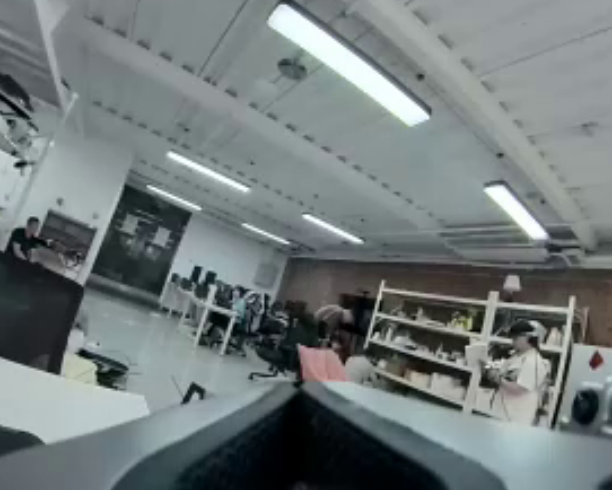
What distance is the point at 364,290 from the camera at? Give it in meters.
The point at 364,290 sits about 5.75 m away.

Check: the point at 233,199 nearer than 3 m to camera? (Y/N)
N

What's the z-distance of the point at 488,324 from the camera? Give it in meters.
Its depth is about 3.94 m.

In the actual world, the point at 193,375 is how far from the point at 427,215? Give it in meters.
About 3.64 m, straight-line.

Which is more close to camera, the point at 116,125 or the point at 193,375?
The point at 193,375.

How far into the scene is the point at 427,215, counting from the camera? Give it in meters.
Estimated at 4.58 m.

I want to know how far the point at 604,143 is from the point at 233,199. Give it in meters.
Roughly 4.70 m in a straight line.

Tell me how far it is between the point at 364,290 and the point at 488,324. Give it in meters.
roughly 2.21 m

